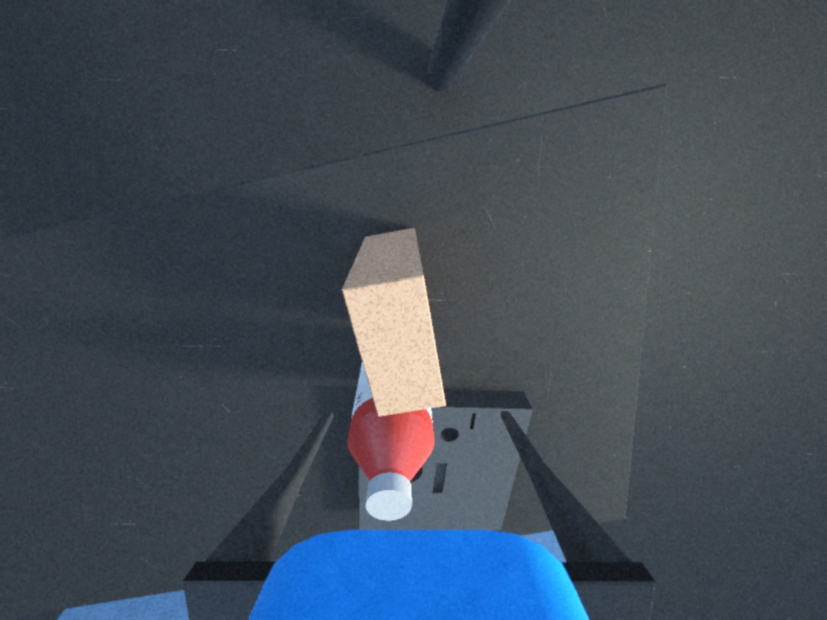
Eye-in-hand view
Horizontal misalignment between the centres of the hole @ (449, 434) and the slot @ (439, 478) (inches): 2.9in
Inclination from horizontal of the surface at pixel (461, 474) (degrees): 0 degrees
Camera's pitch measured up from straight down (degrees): 25 degrees
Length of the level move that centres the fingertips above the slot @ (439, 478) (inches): 9.6in
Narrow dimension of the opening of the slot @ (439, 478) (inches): 0.5in
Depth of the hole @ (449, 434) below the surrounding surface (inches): 0.4in
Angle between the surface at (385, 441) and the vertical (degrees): 32 degrees
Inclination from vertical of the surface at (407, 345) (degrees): 90 degrees
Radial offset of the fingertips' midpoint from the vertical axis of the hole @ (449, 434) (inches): 6.9in
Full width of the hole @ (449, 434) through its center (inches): 0.9in
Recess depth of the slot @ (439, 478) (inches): 0.3in
